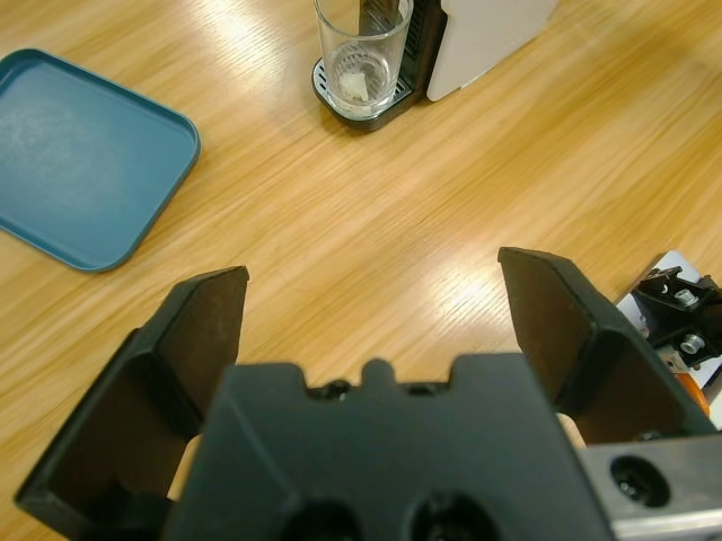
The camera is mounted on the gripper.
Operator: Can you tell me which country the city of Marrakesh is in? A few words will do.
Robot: It's in Morocco
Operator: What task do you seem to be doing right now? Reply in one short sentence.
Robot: I can't tell the exact task, but my gripper is open and empty above a table with a tray and a glass on a small machine.
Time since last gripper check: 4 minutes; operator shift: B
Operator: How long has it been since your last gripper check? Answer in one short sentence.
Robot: It has been 4 minutes since my last gripper check.
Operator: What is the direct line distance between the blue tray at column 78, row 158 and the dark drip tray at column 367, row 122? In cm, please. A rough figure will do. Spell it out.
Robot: twenty-eight centimetres
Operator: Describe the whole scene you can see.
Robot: A dark gripper with two open jaws is held above a light wood-grain table. A blue tray lies at the left, and a clear glass stands on the dark drip tray of a partly visible machine at the top. Part of some black and metal hardware shows at the right edge.
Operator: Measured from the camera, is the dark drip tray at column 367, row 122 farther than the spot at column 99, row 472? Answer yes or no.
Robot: yes
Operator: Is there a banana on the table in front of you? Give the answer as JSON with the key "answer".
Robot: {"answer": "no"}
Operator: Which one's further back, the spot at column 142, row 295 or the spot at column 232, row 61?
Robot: the spot at column 232, row 61
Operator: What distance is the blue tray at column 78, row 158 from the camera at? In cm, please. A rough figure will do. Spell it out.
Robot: thirty-one centimetres
